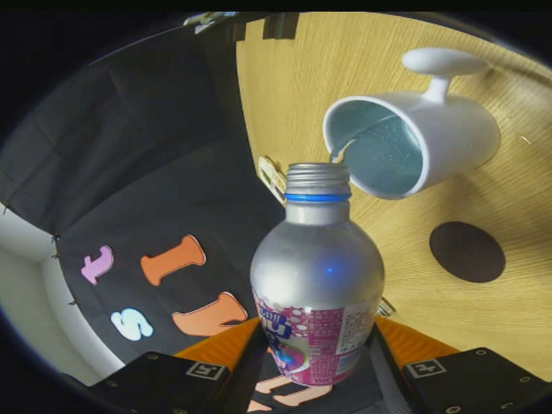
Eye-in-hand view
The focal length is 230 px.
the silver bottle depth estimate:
3.5 in
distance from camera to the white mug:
2.5 in
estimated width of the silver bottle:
2.3 in
